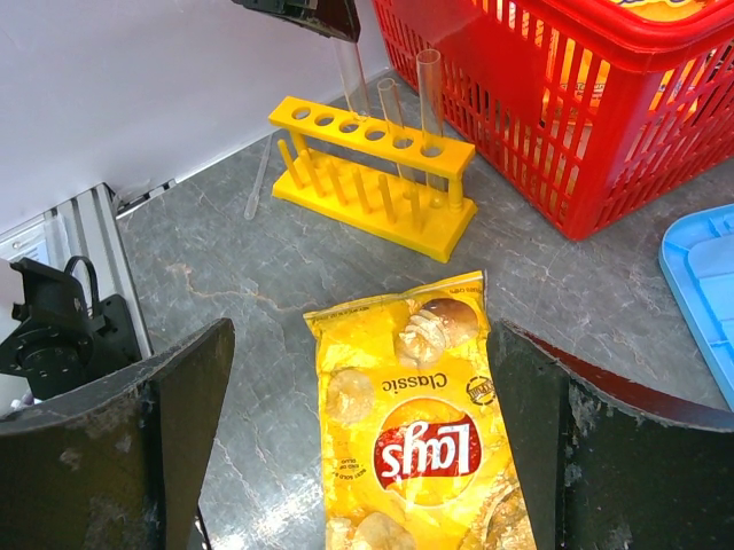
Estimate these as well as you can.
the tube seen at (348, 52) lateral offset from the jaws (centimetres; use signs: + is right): -0.8
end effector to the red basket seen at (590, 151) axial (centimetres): 19.6
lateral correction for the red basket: right
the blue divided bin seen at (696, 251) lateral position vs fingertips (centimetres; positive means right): +30.6
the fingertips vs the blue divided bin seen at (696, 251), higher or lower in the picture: lower
